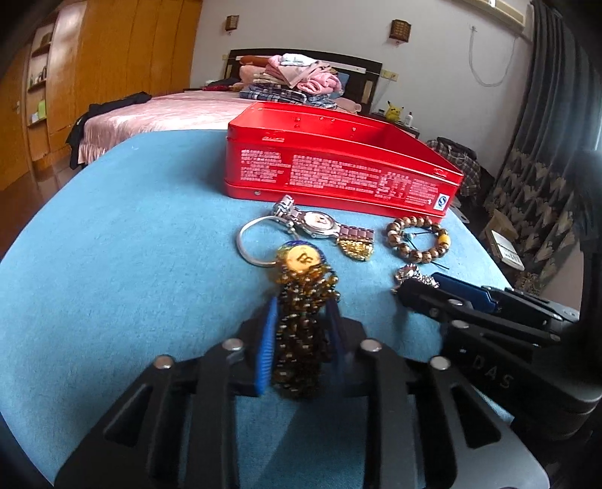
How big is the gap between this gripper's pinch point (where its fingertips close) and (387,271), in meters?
0.073

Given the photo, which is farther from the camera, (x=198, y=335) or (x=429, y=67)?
(x=429, y=67)

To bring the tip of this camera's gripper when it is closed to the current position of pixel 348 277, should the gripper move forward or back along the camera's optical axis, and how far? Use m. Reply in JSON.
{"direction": "forward", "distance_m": 0.021}

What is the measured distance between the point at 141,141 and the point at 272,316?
41.5 centimetres

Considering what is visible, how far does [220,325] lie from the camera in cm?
11.0

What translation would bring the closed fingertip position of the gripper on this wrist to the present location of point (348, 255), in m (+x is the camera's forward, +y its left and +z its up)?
(0.036, -0.034, 0.029)

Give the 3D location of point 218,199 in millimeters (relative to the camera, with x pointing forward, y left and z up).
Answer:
(196, 76, 43)

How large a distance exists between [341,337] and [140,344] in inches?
3.88

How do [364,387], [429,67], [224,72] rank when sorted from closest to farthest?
[364,387], [429,67], [224,72]

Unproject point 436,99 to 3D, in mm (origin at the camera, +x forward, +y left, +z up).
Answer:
(1629, -1304, 1431)

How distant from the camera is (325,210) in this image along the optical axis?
21.0cm

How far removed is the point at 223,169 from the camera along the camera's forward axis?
0.806 ft

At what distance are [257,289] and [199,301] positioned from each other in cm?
3.5

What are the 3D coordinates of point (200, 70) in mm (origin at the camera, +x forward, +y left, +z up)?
(2437, 1517, 2629)

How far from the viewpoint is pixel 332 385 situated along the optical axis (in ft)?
0.311

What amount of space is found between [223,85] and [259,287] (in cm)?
259.3

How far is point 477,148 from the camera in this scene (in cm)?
167.3

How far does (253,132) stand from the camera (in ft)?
0.536

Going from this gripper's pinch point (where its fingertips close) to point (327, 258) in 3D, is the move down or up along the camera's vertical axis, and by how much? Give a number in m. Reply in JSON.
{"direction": "up", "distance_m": 0.027}

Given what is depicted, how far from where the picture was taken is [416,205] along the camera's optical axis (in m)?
0.215

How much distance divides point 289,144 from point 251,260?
0.097m

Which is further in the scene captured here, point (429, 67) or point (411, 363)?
point (429, 67)

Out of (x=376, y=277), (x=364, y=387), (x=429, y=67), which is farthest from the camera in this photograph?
(x=429, y=67)

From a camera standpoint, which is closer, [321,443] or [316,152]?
[321,443]

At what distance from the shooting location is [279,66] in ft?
3.536

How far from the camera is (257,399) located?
0.276 feet

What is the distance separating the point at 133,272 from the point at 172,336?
56 millimetres
